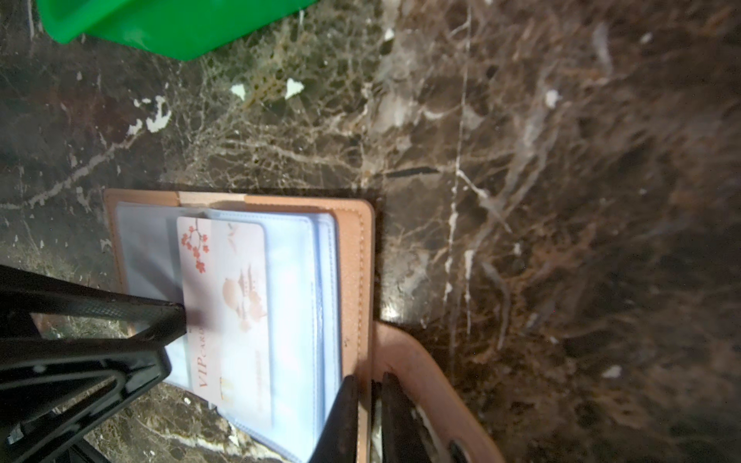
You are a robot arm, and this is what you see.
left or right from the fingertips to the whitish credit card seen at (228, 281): left
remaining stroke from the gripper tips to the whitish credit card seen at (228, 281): 3 cm
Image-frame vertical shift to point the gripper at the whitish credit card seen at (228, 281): up
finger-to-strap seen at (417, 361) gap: 2 cm
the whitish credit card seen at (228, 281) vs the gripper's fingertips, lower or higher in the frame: higher
